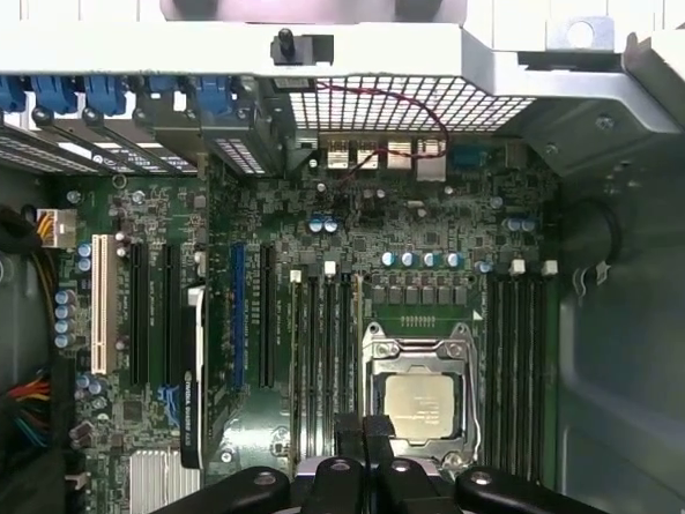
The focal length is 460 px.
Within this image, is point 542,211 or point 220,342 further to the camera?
point 542,211

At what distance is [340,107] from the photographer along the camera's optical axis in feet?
0.717

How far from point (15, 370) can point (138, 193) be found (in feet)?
0.411

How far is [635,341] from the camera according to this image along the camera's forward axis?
226 mm

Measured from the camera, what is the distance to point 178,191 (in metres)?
0.291

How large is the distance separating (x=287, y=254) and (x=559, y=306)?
0.179m

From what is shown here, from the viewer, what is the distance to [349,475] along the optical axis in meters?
0.111

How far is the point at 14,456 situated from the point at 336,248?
0.710 feet

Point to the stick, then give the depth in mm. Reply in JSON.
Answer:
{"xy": [356, 335], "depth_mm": 292}

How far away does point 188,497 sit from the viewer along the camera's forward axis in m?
0.098

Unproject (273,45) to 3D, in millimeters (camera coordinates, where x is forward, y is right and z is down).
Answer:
(142, -22, -66)

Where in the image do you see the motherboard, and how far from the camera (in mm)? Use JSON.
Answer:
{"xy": [425, 225], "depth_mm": 295}

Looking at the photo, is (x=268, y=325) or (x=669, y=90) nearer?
(x=669, y=90)

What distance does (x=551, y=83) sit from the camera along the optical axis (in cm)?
16.0

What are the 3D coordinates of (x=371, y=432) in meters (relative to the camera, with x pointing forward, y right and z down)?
(0.147, 0.009, 0.057)

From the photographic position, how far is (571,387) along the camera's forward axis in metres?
0.288

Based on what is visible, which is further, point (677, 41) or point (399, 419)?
point (399, 419)

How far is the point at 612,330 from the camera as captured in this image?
0.247 metres

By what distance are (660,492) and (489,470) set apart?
0.495 feet
